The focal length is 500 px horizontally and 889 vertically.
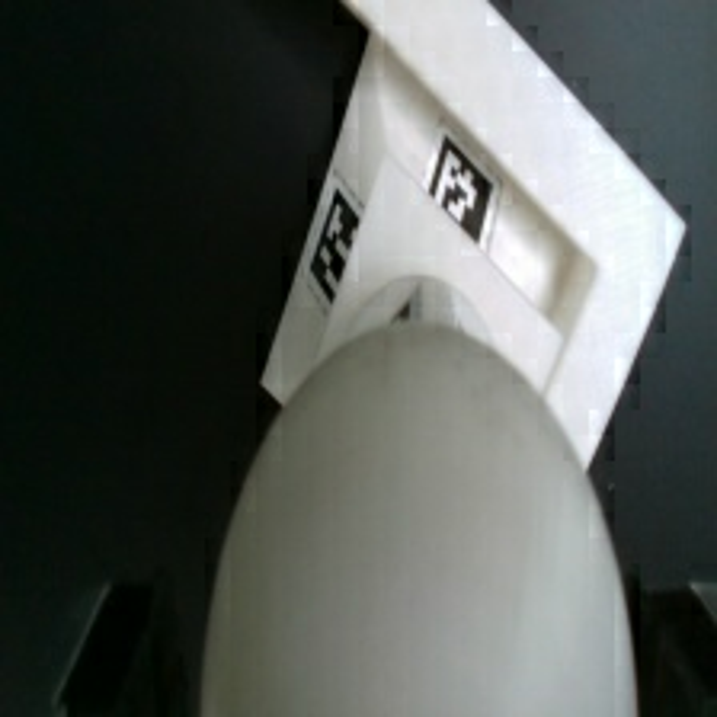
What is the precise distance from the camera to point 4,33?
0.192m

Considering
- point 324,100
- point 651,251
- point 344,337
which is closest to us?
point 344,337

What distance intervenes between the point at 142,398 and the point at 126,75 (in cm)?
7.2

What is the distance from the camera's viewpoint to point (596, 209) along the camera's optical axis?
0.160 metres

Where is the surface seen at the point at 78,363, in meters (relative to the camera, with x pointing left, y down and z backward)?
(0.117, 0.002, -0.209)

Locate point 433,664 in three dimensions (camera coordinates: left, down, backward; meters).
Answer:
(-0.008, 0.020, -0.059)

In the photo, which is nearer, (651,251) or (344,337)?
(344,337)

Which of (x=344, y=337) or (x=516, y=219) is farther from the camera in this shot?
(x=516, y=219)

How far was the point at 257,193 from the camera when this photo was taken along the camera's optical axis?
19.5cm

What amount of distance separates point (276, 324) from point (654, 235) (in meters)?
0.134

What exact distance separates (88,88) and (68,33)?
0.042ft

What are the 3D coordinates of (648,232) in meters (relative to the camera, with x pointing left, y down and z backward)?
(-0.090, -0.021, -0.160)

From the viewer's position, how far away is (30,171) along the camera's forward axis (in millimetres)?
199

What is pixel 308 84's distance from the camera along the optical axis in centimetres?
18.8

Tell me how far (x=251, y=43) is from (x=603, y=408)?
0.471ft

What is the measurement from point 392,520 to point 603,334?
12.6 cm

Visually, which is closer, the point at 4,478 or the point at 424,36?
the point at 424,36

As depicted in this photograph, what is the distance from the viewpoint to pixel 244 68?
0.619 ft

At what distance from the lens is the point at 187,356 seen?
8.10 inches

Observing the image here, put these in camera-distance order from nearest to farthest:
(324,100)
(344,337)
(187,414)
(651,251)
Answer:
(344,337)
(651,251)
(324,100)
(187,414)

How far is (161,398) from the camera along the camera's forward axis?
0.209 metres

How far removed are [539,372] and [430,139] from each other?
64mm

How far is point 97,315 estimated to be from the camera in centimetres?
20.5
